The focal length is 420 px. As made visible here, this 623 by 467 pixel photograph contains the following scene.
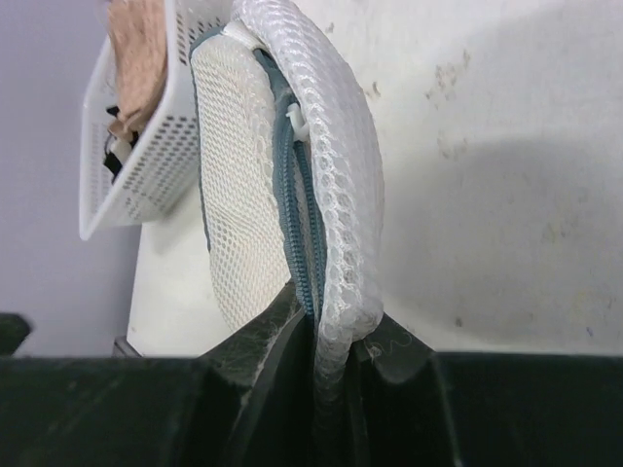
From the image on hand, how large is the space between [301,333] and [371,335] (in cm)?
1.9

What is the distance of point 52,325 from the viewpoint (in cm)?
70.5

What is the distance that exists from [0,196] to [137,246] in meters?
0.21

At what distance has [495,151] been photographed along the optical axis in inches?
9.49

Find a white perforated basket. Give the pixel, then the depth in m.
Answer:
(143, 165), 0.480 m

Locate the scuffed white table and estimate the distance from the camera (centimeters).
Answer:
(586, 175), 20.2 centimeters

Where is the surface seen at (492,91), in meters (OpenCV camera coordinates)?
(0.109, -0.085, 0.247)

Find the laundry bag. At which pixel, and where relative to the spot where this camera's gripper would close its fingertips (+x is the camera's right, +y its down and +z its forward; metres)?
(237, 195), offset (-0.039, -0.036, 0.048)

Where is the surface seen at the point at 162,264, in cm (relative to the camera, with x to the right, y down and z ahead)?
(-22.2, 4.6, 64.1)

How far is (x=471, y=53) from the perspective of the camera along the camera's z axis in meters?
0.26

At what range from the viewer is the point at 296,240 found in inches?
4.21

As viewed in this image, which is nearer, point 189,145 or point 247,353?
point 247,353

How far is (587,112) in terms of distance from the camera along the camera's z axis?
20.4cm

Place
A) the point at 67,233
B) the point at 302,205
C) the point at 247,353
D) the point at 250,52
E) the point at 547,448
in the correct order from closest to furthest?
the point at 547,448
the point at 247,353
the point at 302,205
the point at 250,52
the point at 67,233

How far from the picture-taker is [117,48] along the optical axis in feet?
1.71

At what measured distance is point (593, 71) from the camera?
0.20 meters

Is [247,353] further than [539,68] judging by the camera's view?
No

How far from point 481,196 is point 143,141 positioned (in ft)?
1.10

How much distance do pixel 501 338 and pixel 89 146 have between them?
65.5cm

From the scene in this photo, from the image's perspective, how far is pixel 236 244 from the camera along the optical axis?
0.21 m
